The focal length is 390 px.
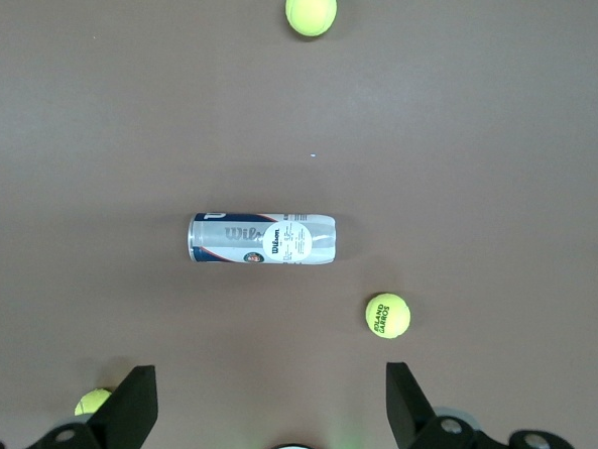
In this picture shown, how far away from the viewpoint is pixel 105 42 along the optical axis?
570 millimetres

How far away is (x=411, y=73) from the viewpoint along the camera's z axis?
0.569 m

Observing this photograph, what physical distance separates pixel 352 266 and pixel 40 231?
1.677 feet

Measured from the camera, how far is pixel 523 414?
67.9 cm

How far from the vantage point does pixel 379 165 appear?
59.8cm

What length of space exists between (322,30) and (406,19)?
12.7 centimetres

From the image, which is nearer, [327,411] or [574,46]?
[574,46]

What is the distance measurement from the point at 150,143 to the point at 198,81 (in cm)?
12.0

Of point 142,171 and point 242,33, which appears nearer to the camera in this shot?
point 242,33

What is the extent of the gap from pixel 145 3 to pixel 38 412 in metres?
0.722

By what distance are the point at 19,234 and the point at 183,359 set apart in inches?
13.35

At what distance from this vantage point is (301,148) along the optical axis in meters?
0.596

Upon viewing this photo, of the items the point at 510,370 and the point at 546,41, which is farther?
the point at 510,370

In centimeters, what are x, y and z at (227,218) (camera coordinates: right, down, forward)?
(-10.4, -0.9, 56.8)

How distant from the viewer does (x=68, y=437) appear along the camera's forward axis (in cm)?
10.1

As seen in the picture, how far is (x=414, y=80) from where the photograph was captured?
57.1 cm

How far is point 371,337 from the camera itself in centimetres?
65.6

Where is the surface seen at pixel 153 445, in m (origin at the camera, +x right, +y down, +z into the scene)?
(-0.268, 0.409, 0.711)

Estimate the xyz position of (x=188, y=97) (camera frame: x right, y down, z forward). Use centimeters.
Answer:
(-16.6, -19.0, 58.4)

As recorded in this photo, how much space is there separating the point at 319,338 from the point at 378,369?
118 millimetres

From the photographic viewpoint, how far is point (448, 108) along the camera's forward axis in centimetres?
57.8
